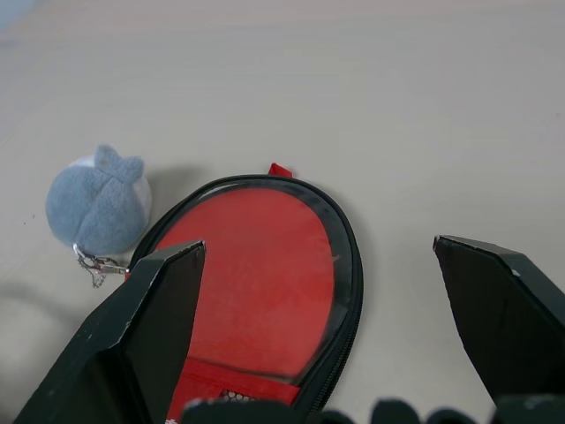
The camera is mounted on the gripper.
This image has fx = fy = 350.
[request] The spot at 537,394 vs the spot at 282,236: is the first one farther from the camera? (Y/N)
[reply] N
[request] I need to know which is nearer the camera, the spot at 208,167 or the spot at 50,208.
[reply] spot at 50,208
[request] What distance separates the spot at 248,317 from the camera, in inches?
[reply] 9.0
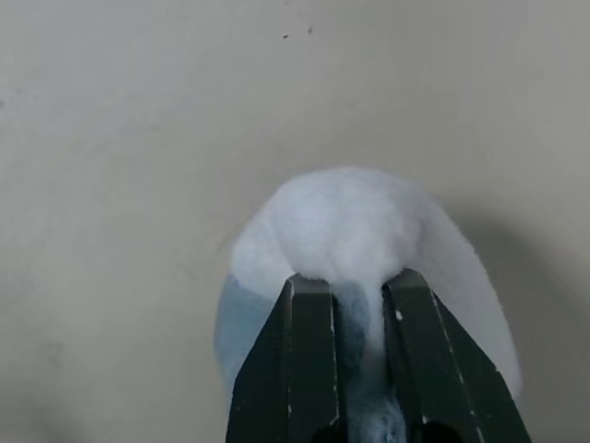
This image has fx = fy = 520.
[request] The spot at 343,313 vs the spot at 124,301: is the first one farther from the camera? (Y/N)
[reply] N
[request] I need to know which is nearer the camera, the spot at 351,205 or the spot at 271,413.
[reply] spot at 271,413
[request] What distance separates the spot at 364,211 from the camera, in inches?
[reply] 3.6
